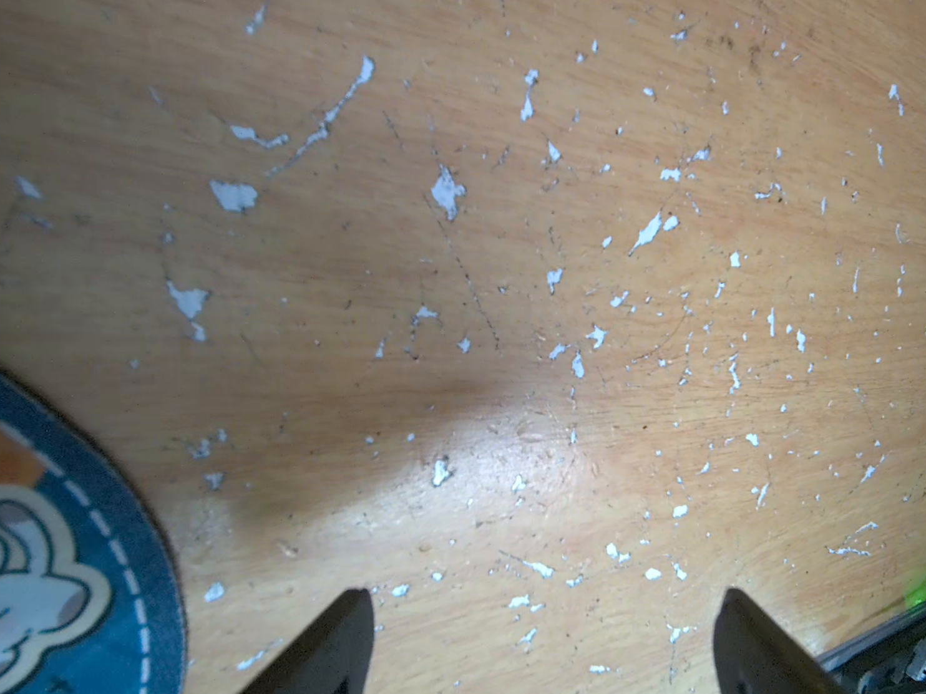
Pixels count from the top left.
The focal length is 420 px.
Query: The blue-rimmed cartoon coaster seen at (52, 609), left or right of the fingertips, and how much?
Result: left 10.8 centimeters
